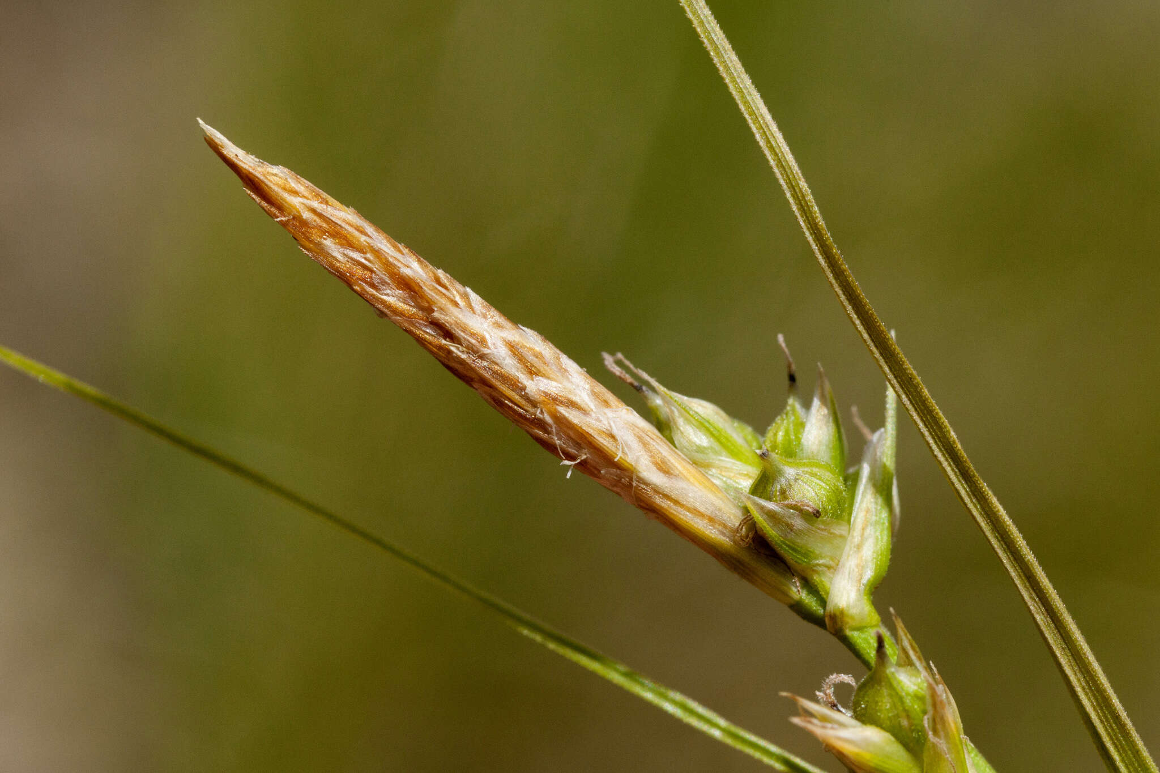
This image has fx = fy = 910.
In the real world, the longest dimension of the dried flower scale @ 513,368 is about 1.3 centimetres.
